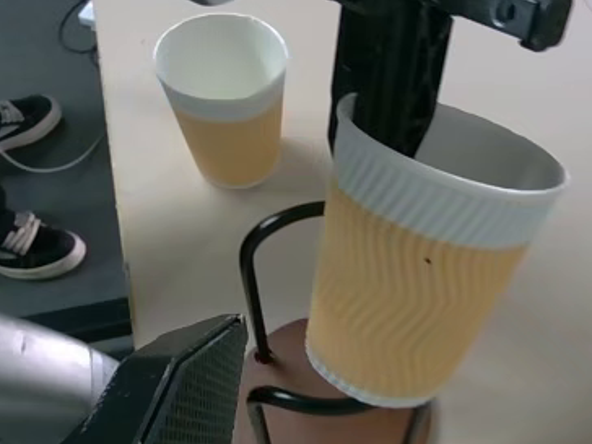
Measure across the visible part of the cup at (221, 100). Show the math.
Real span ~ 6.1 cm
Edges: (169, 100), (282, 100)
Span in pixels = 282 - 169 = 113 px
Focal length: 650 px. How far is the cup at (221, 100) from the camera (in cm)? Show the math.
Depth = focal length * real span / span in pixels = 650 * 6.1 / 113 = 35.1 cm
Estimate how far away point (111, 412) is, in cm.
7.0
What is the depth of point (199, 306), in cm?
36.3
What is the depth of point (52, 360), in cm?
47.5
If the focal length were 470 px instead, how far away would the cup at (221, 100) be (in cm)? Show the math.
Depth = focal length * real span / span in pixels = 470 * 6.1 / 113 = 25.4 cm
